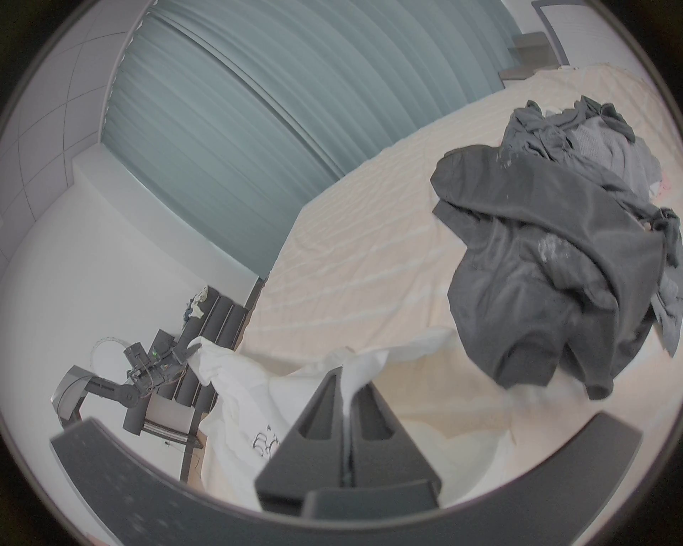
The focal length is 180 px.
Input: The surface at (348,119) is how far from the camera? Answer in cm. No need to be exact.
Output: I'd say 93 cm.
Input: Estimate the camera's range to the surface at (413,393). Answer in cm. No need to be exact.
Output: About 17 cm.
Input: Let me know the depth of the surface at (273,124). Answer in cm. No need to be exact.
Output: 99 cm from the camera.
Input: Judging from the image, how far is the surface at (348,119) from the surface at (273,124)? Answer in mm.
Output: Approximately 507 mm.
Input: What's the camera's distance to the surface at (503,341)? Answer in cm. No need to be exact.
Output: About 11 cm from the camera.
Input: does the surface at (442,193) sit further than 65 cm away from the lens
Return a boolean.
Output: False
